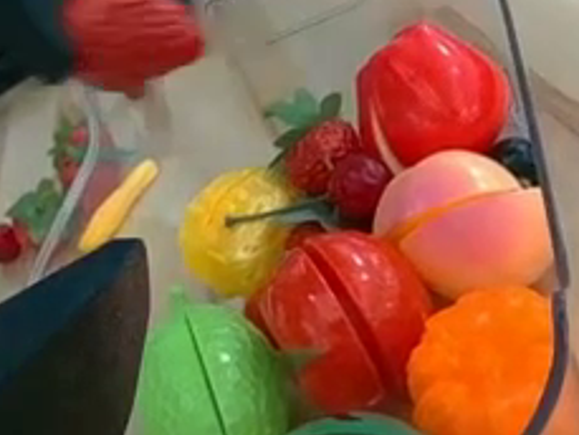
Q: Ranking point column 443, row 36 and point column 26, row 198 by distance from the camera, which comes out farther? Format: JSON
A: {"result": "point column 26, row 198"}
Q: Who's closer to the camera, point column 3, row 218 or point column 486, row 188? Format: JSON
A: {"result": "point column 486, row 188"}
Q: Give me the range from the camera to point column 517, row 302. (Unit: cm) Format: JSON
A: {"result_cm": 22.5}
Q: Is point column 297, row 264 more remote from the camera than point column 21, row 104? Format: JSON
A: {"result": false}
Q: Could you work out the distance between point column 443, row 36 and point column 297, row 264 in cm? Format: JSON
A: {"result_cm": 11.6}
